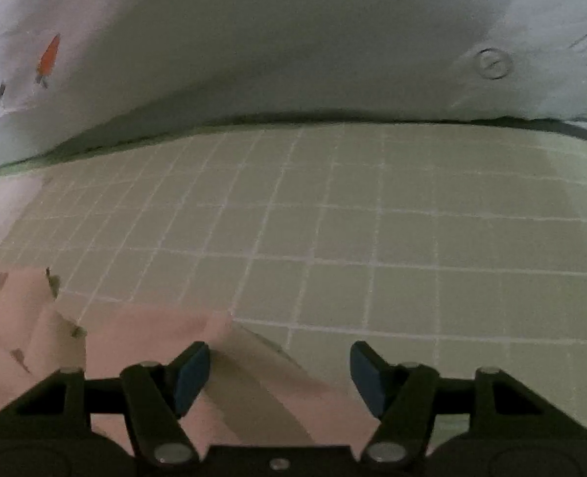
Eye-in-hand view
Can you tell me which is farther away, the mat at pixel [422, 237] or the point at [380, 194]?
The point at [380, 194].

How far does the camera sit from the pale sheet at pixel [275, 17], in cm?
26.2 cm.

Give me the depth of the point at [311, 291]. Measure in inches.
7.6 in.

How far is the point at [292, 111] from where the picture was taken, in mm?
338 mm.

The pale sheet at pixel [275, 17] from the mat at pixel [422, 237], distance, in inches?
8.3 in.

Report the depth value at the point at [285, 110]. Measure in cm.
33.9 cm.

